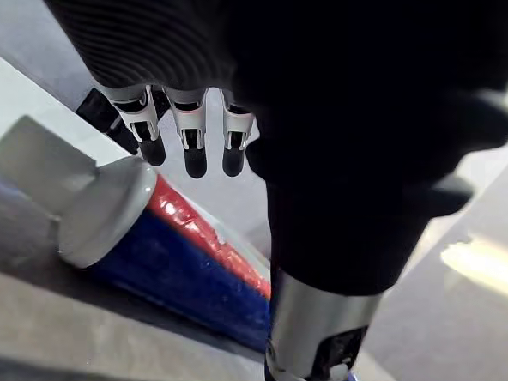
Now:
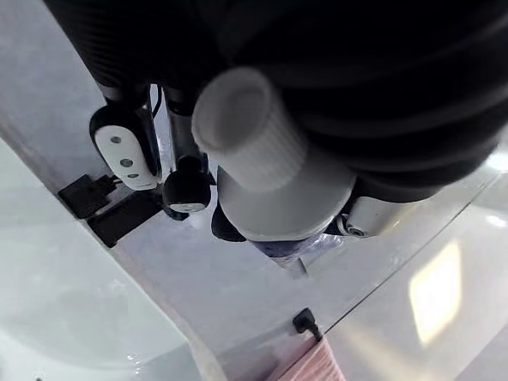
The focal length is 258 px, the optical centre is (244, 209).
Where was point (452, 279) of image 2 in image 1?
hidden
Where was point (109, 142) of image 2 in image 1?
moved
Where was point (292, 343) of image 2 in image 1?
hidden
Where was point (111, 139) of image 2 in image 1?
moved
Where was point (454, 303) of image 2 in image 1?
hidden
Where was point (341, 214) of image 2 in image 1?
on the gripper
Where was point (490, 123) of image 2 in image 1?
on the gripper
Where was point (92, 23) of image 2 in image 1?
on the gripper
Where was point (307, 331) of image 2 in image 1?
hidden
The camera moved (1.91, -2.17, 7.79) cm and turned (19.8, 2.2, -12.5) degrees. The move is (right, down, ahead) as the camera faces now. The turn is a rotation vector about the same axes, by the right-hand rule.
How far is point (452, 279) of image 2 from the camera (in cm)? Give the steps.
Same point in image 1: hidden, so can't triangulate
Estimated depth ≈ 87.1 cm
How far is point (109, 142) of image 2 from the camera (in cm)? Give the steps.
Same point in image 1: it moved, so can't triangulate
Estimated depth ≈ 8.9 cm
